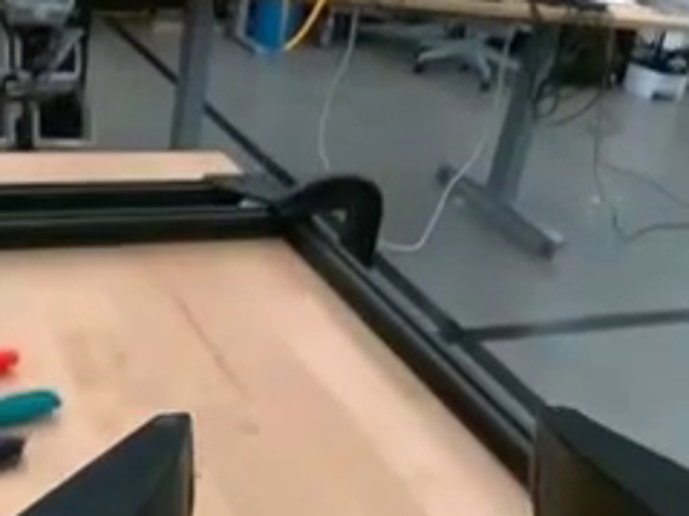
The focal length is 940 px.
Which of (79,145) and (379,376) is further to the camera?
(79,145)

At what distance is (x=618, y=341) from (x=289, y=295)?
2.038 metres

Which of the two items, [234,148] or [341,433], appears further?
[234,148]

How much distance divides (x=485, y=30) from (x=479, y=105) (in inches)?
30.35

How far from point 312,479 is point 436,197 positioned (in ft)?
9.184

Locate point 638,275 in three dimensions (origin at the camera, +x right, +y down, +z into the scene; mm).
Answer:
(892, 56, 2930)

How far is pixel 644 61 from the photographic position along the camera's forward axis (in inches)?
174.81

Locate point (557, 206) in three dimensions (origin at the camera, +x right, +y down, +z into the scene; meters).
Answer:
(0.740, -0.179, 3.349)

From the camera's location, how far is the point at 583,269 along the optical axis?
2.899 meters

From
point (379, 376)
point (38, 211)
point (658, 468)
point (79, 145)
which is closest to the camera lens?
point (658, 468)

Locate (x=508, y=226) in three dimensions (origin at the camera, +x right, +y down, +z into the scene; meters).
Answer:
(0.514, -0.098, 3.020)

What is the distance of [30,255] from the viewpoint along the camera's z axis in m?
0.608

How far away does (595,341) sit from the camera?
2483mm

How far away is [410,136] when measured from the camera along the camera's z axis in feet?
12.337

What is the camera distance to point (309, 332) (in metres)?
0.585

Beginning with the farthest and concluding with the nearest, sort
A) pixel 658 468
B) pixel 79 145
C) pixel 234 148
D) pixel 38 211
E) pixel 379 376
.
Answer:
1. pixel 234 148
2. pixel 79 145
3. pixel 38 211
4. pixel 379 376
5. pixel 658 468

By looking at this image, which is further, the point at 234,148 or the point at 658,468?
the point at 234,148

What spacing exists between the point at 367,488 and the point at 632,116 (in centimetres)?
449.1

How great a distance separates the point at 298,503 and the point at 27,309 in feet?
0.712

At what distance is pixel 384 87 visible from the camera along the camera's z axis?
171.68 inches

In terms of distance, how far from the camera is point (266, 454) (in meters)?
0.468

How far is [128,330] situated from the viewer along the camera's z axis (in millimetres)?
547

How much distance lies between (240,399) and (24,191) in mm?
269
